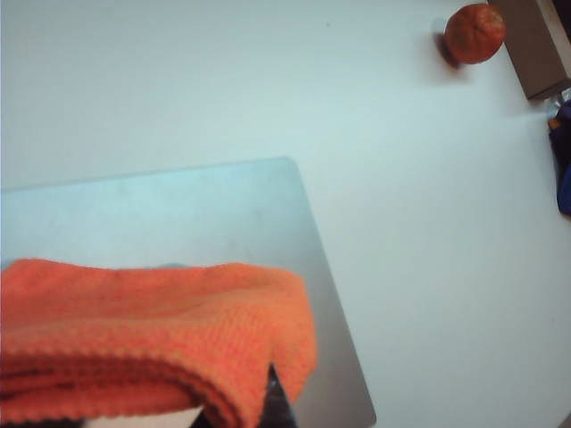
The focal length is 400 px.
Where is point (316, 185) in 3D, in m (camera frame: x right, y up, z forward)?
(0.023, 0.028, 0.393)

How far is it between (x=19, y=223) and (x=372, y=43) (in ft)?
1.416

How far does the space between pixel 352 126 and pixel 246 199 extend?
0.592ft

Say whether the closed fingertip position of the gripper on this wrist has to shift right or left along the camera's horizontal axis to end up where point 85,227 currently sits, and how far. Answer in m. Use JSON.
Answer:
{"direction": "left", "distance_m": 0.121}

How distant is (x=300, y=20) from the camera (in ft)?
1.464

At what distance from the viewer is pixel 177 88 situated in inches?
13.47

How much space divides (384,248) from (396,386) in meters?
0.131

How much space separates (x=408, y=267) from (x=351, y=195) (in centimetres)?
9.8

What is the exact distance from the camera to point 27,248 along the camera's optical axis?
0.773 feet

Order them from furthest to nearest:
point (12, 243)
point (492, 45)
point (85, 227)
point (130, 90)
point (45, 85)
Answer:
1. point (492, 45)
2. point (130, 90)
3. point (45, 85)
4. point (85, 227)
5. point (12, 243)

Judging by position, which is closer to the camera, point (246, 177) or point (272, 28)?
point (246, 177)

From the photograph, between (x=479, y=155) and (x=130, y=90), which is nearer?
(x=130, y=90)

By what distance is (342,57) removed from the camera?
46.6 centimetres

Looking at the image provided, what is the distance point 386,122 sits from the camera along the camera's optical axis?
477mm

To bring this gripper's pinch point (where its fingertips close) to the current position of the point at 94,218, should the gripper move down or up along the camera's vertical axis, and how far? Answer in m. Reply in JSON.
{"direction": "up", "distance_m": 0.036}

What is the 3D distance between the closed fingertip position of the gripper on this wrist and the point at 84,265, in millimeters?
194

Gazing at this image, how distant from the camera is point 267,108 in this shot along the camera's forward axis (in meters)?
0.388

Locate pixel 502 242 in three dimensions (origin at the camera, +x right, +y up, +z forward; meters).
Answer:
(0.276, -0.036, 0.536)

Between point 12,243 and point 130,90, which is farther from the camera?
point 130,90

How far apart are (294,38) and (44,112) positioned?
0.852 feet

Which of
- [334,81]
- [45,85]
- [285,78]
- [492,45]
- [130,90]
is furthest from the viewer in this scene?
[492,45]

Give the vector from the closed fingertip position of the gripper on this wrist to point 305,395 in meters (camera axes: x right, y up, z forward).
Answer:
(0.019, -0.097, 0.209)

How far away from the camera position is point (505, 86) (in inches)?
26.28

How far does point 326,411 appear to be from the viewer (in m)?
0.310

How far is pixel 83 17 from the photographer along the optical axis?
316mm

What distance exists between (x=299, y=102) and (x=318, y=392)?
0.885 feet

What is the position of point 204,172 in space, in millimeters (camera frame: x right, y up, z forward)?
(-68, 33, 310)
